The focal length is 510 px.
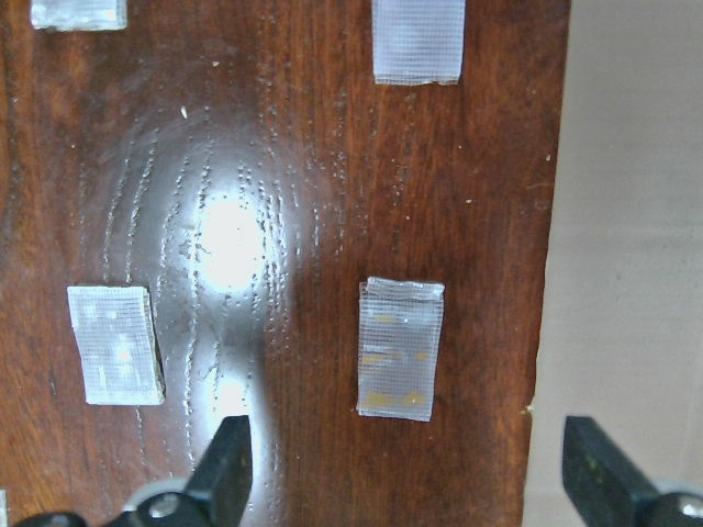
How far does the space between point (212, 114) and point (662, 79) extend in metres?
0.348

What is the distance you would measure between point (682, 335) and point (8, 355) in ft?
1.538

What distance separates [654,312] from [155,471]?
0.390 m

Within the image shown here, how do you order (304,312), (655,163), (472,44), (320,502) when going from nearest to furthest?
(472,44), (304,312), (320,502), (655,163)

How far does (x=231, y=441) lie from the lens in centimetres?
13.0

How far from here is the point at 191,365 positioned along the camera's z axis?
0.216 m

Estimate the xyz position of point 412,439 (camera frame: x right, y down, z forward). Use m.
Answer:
(0.025, 0.076, 0.222)

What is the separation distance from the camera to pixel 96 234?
204 millimetres

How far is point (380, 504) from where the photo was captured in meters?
0.230

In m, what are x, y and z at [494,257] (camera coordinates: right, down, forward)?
(0.056, -0.003, 0.203)

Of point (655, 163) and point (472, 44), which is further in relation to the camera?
point (655, 163)

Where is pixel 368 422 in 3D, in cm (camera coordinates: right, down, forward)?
(0.6, 6.8, 22.1)

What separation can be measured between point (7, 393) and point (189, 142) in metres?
0.138

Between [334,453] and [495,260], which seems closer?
[495,260]

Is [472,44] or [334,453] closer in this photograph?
[472,44]

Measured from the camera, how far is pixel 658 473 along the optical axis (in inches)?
17.88

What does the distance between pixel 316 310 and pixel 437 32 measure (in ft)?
0.378

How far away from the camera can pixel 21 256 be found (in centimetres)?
20.6

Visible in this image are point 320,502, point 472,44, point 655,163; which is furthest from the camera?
point 655,163

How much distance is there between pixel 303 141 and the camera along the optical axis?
0.195 metres

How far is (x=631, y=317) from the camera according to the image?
420 millimetres

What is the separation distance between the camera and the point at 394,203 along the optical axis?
7.85 inches

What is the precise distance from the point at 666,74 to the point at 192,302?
37.7 centimetres
